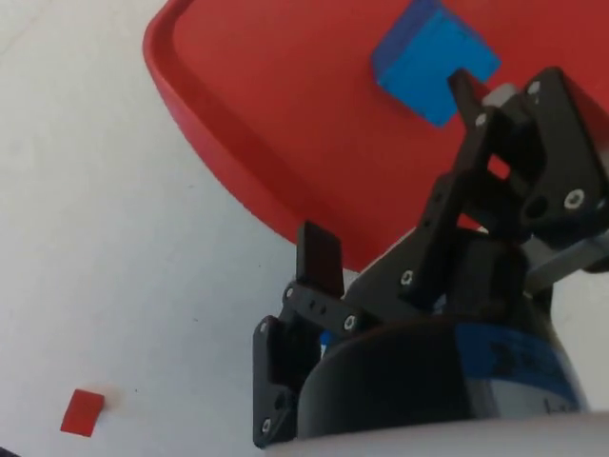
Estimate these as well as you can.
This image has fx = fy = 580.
Find the depth of the red tray seen at (267, 125). The camera is 39.8 cm from the red tray seen at (267, 125).
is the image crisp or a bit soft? It's a bit soft, with fine detail slightly blurred.
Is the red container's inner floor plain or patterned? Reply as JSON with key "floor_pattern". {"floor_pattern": "plain"}
As seen in the photo, which lies farther from the camera: the blue cube seen at (433, 59) or the point at (222, 307)? The point at (222, 307) sits farther back.
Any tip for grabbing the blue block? Close the fingers on two opposite flat sides and lift straight up so it clears the container's rim.
depth from camera for the small red cube seen at (81, 412) Roughly 54.6 cm from the viewpoint.
